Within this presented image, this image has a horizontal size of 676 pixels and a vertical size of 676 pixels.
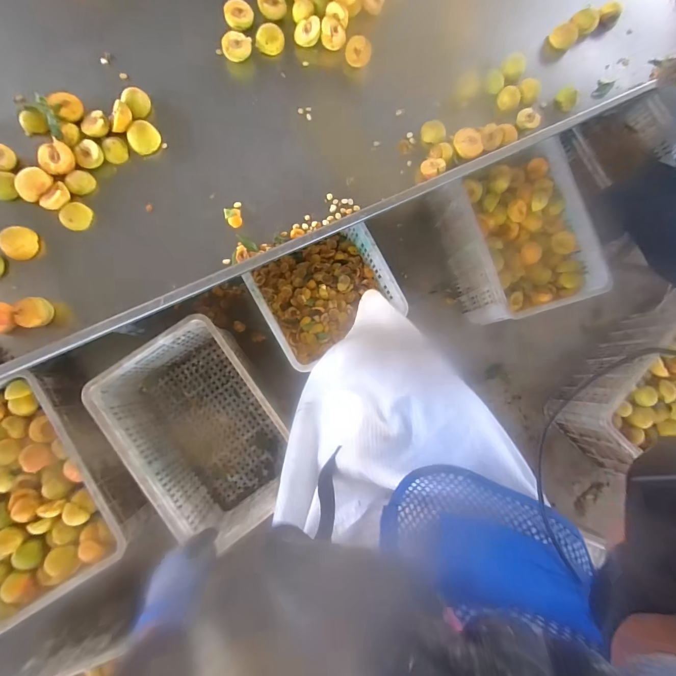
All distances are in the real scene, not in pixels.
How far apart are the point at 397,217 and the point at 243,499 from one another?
3.466 ft

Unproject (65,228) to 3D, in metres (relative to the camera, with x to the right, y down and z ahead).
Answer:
(-0.611, -0.246, 0.792)

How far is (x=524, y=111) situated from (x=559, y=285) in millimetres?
522

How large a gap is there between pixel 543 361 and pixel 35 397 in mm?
1653

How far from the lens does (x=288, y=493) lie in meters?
0.51

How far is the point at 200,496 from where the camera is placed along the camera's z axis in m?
1.04

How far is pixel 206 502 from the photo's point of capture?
41.18 inches

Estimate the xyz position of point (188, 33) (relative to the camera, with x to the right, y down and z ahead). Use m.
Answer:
(-0.364, -0.742, 0.860)

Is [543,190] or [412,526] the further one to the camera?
[543,190]

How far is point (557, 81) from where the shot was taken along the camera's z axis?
1076 millimetres

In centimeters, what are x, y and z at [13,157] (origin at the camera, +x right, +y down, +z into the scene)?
(-71.3, -39.6, 77.4)

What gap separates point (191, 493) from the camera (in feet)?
3.31

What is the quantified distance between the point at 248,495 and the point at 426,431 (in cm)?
87.9

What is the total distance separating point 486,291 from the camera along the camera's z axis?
3.634 feet

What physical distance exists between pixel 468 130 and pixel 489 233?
30.6 cm

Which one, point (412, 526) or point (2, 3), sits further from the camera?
point (2, 3)

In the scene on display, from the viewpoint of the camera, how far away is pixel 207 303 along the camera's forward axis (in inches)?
44.74

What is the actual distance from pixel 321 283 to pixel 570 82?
0.95m

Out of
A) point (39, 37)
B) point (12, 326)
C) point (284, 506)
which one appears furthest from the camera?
point (39, 37)

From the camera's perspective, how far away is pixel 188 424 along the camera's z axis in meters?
1.14

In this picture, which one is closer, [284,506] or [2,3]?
[284,506]

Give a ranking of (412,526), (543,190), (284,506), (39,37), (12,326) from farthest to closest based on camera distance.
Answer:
(543,190) > (39,37) > (12,326) > (284,506) > (412,526)

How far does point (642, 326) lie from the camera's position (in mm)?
1215
